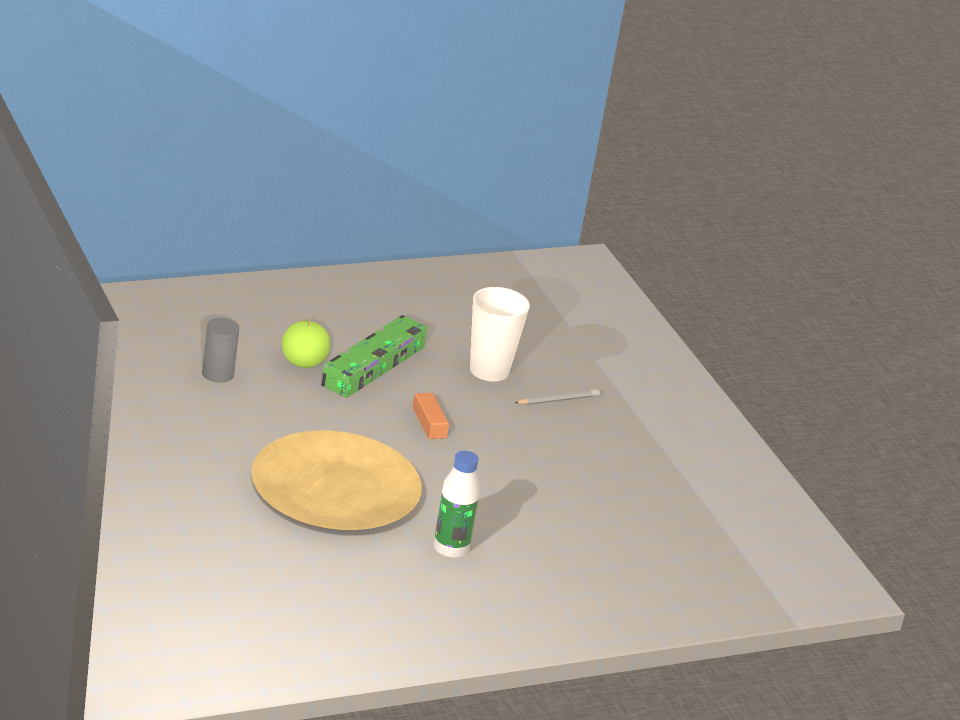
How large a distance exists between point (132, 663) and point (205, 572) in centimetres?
20.3

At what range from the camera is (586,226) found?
5.535 metres

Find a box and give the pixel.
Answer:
(373, 356)

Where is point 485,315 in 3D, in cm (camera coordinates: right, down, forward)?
(0.8, -6.1, 373.4)

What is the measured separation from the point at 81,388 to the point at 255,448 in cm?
75.8

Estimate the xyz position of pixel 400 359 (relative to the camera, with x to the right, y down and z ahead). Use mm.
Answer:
(-111, -1, 3796)

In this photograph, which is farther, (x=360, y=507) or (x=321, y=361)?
(x=321, y=361)

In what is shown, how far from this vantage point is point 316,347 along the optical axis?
146.51 inches

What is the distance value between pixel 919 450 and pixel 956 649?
0.594 meters

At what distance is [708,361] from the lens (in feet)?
16.916

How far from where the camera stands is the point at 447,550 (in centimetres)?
342.8

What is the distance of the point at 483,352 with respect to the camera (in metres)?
3.770

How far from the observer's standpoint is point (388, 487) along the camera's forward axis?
11.584ft

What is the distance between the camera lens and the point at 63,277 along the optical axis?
2857 millimetres

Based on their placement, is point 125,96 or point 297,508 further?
point 125,96

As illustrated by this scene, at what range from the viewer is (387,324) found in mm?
3815

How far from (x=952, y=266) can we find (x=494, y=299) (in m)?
2.061

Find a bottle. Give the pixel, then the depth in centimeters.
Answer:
(458, 507), 339.2 centimeters

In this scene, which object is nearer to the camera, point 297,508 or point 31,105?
point 297,508
